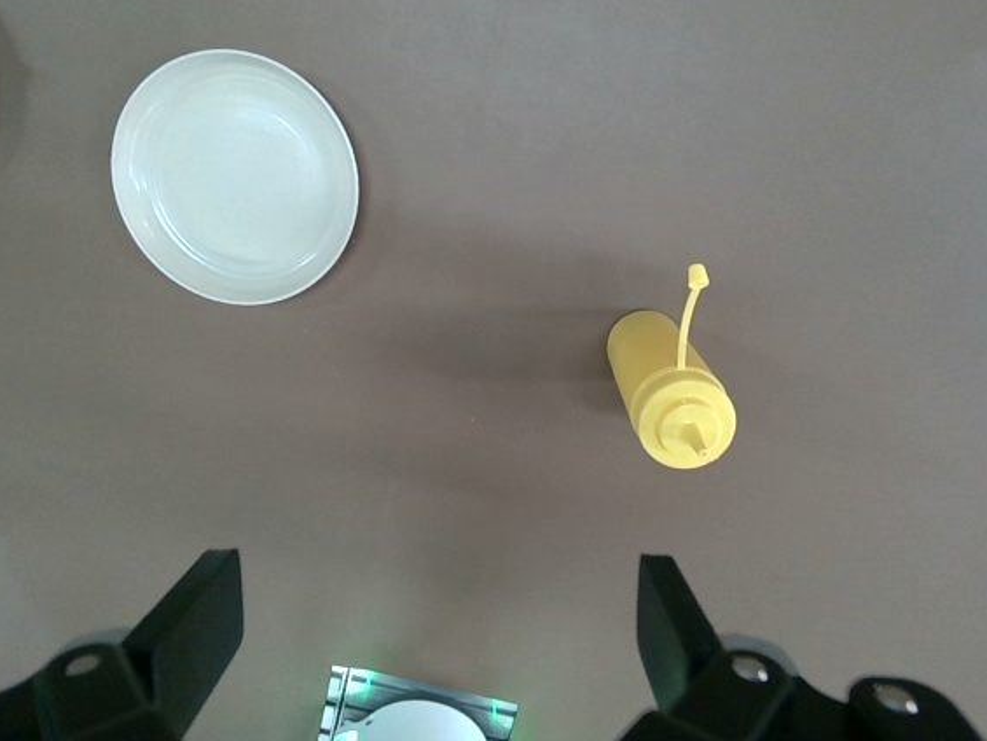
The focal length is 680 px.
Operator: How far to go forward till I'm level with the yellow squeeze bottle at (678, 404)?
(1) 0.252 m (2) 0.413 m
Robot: 1
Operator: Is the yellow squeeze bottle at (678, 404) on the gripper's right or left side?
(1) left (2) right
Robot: 2
